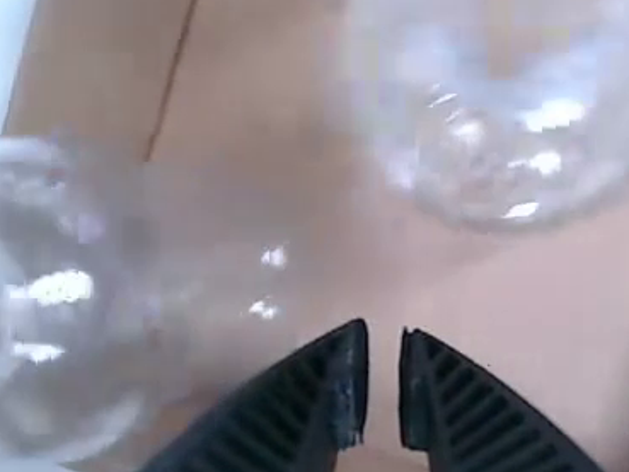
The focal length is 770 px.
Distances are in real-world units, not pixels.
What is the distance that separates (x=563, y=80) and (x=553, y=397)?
0.261 feet

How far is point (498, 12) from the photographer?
19.5cm

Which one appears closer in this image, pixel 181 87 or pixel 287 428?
pixel 287 428

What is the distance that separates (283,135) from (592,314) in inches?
3.63

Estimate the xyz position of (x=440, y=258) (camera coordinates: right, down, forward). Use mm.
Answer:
(32, 6, 196)

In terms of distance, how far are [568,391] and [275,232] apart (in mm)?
85

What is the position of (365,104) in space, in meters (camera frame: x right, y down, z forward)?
(0.013, -0.034, 0.202)

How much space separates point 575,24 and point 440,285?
7.4 centimetres

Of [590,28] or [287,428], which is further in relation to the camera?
[590,28]

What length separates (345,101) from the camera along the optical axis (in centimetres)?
20.4

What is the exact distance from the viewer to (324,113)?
0.20 m

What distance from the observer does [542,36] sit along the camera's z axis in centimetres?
19.2

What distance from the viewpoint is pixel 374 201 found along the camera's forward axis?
0.20 meters

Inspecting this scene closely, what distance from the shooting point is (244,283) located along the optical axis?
206 millimetres

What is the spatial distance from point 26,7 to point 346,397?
0.531ft

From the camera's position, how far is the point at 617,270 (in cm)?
18.6

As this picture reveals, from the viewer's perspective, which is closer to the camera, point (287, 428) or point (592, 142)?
point (287, 428)

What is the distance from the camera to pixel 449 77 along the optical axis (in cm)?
19.7

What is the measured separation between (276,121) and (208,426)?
11.4 cm

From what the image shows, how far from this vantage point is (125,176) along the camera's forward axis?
0.695 feet

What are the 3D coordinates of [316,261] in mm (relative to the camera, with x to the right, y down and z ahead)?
(0, 7, 203)
